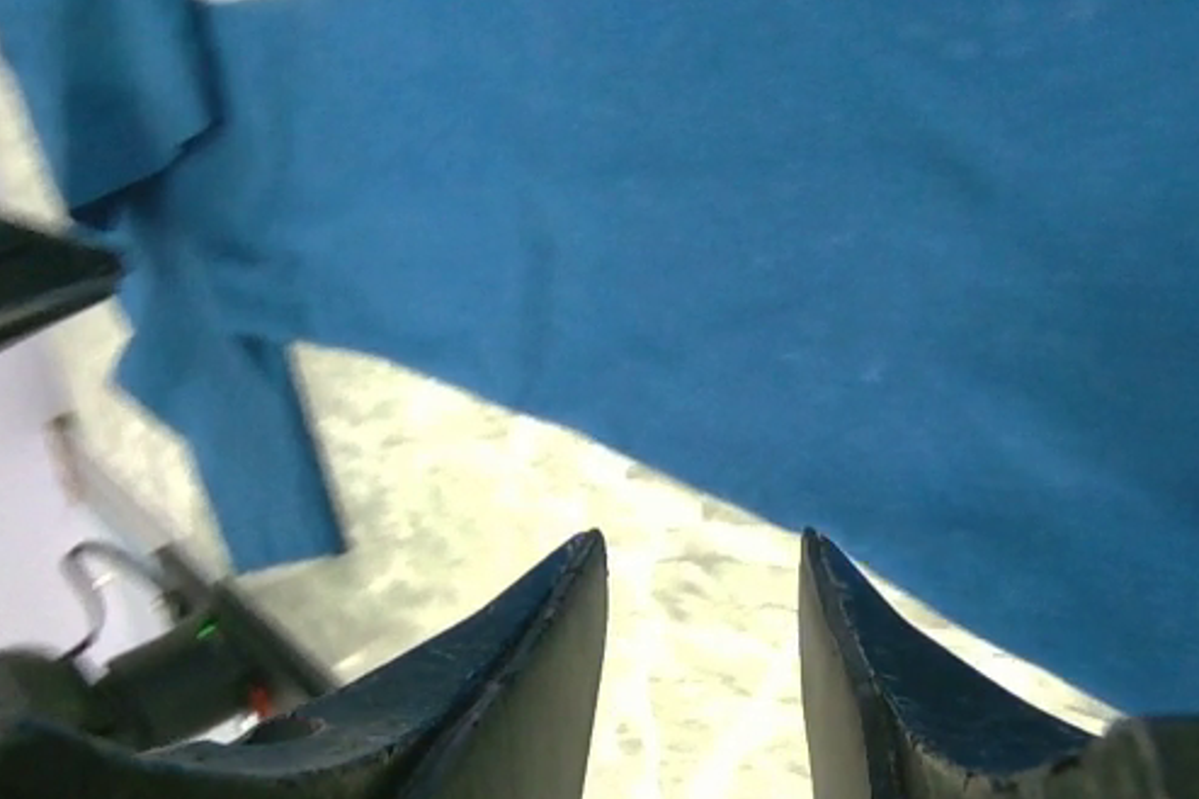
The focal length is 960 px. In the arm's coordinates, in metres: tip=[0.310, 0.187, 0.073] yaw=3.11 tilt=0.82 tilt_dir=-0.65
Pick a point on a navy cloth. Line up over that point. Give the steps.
Navy cloth: at (957, 227)
Spot straight below the gripper: (909, 435)
Error right in the image ≈ 0.007 m
Error up in the image ≈ 0.042 m
Image right, in the arm's axes = (cos(yaw), sin(yaw)) = (cos(3.11), sin(3.11)) = (-1.000, 0.032)
Image up, in the arm's axes = (-sin(yaw), cos(yaw)) = (-0.032, -1.000)
Move = error right × image right + error up × image up = 0.007 × (-1.000, 0.032) + 0.042 × (-0.032, -1.000) = (-0.008, -0.042) m
Target = tip + move = (0.310, 0.187) + (-0.008, -0.042) = (0.302, 0.145) m
Length of the move = √((-0.008)² + (-0.042)²) = 0.043 m
Lined up already (within 0.02 m)? 0.043 ≥ 0.02, so no
